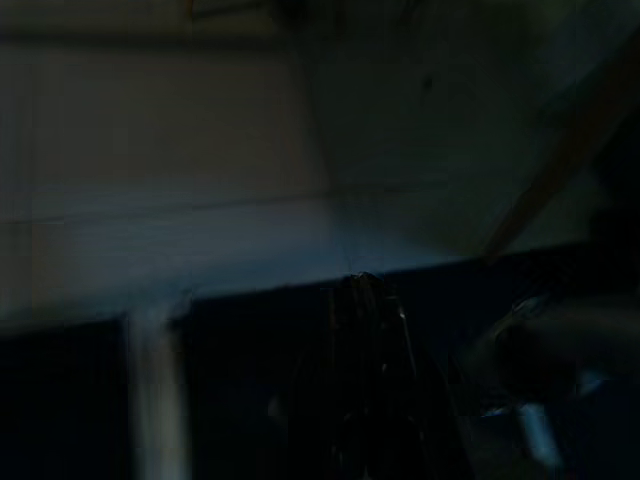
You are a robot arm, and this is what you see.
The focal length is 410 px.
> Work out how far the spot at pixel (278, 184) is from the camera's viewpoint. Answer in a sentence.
The spot at pixel (278, 184) has a depth from the camera of 807 mm.
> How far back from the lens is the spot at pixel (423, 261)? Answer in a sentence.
Looking through the camera, the spot at pixel (423, 261) is about 806 mm away.
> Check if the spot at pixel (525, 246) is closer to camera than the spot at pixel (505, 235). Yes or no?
no
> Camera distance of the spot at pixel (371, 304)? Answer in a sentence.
The scene depth at the spot at pixel (371, 304) is 85 mm.
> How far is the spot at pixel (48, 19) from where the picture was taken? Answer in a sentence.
The distance between the lens and the spot at pixel (48, 19) is 848 mm.
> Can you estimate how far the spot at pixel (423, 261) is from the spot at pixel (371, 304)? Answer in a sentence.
The segment joining the spot at pixel (371, 304) and the spot at pixel (423, 261) has a length of 745 mm.
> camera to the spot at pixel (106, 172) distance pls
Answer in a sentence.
The spot at pixel (106, 172) is at a depth of 782 mm.
